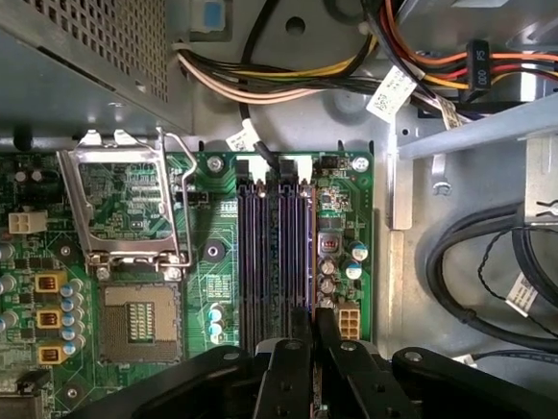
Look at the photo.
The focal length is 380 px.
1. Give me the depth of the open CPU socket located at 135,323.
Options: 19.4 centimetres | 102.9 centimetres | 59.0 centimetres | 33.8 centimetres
19.4 centimetres
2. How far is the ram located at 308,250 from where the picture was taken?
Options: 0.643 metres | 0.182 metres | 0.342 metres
0.182 metres
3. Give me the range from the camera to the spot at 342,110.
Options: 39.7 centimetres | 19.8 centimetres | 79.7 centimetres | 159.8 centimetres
19.8 centimetres
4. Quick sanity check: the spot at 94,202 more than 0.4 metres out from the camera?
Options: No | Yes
No
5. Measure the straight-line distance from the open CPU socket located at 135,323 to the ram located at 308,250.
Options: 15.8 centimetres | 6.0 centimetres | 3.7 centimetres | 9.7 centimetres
9.7 centimetres
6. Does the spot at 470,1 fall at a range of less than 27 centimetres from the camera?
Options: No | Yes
Yes
